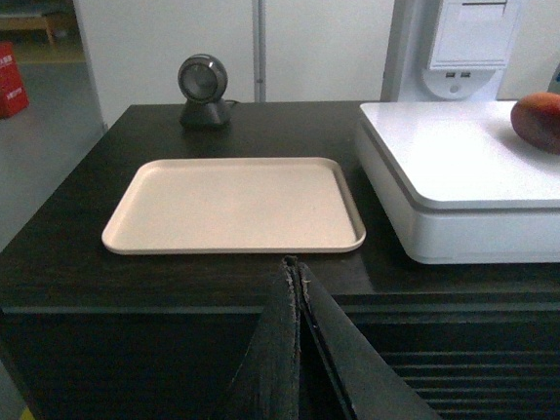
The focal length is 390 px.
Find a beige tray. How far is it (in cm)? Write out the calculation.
Pixel: (203, 205)
Edges: (117, 206), (354, 204)
Size in pixels = √((354 − 117)² + (206 − 204)²) = 237 px
True size ≈ 30.4 cm
Distance from the camera = focal length × true size ÷ size in pixels = 390 × 30.4 ÷ 237 = 50.0 cm
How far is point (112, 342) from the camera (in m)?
0.412
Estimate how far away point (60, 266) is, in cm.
42.5
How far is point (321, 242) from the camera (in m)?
0.445
